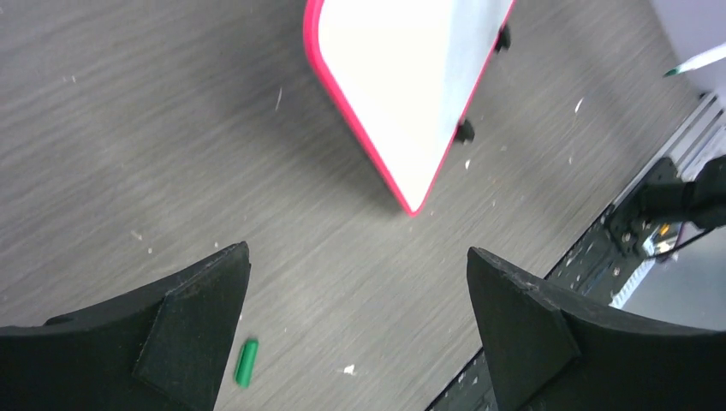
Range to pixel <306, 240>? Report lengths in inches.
15.1

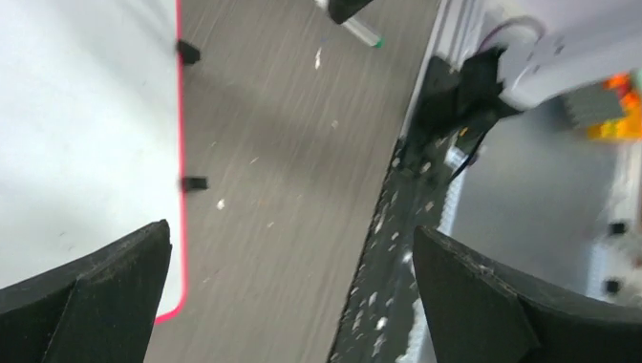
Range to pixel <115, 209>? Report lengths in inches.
12.4

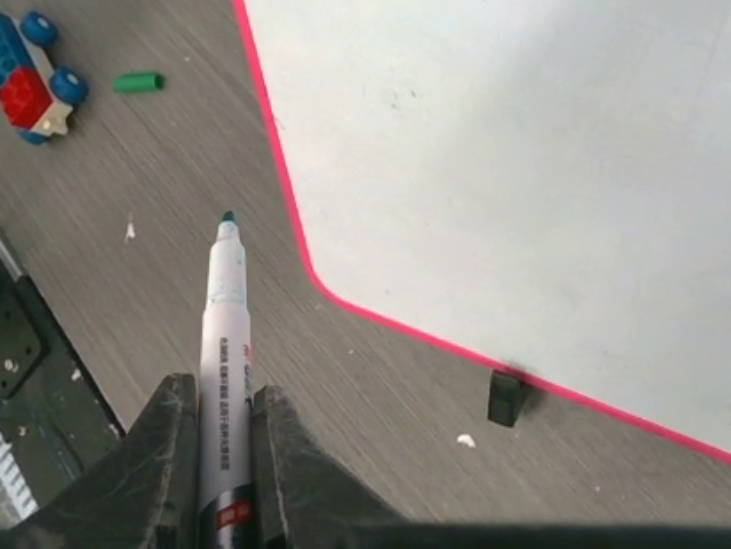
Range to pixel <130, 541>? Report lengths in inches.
2.9

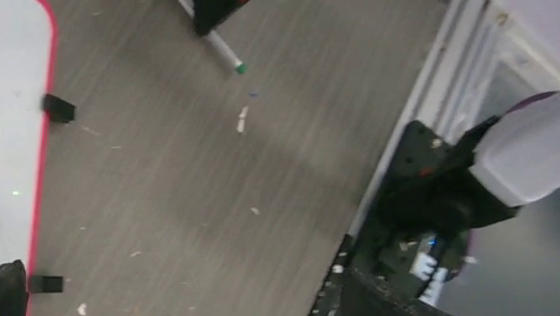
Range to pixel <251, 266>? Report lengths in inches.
19.7

